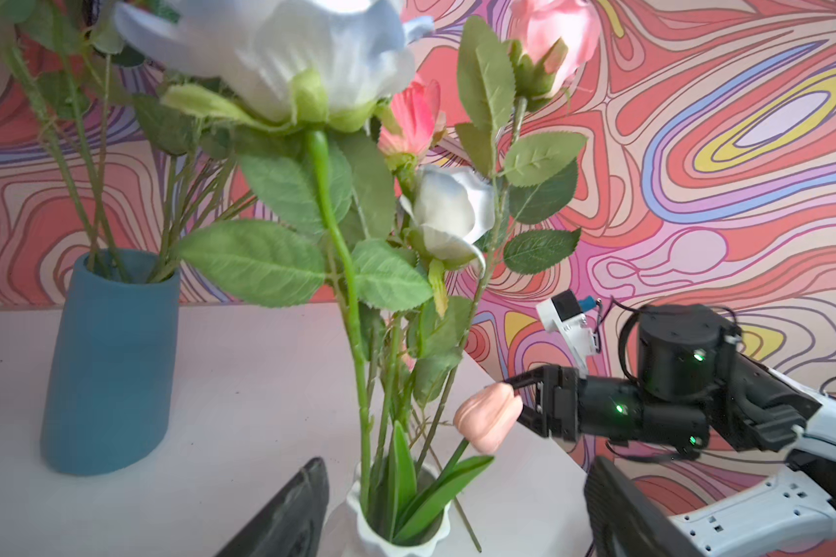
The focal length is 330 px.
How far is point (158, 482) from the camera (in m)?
0.36
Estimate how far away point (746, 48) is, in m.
0.59
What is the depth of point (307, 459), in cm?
46.0
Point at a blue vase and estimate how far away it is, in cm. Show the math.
Pixel: (105, 423)
Edge pixels: (99, 473), (126, 250)
Span in pixels = √((126 − 99)² + (473 − 250)²) = 225 px
Real span ≈ 22.1 cm
Distance from the camera = focal length × real span ÷ span in pixels = 330 × 22.1 ÷ 225 = 32.4 cm
